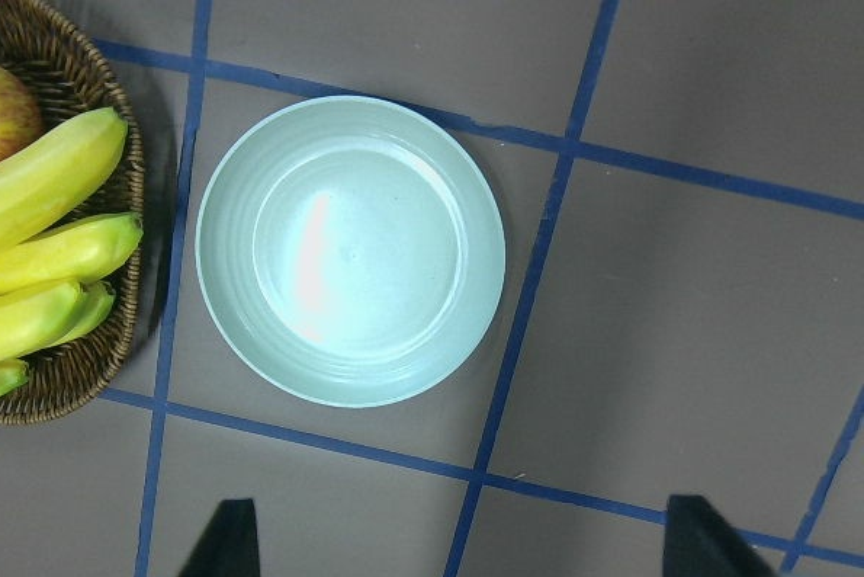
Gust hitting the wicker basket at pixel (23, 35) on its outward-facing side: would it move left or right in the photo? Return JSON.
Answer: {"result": "right"}
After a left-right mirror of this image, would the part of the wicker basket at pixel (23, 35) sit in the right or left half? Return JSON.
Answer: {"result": "right"}
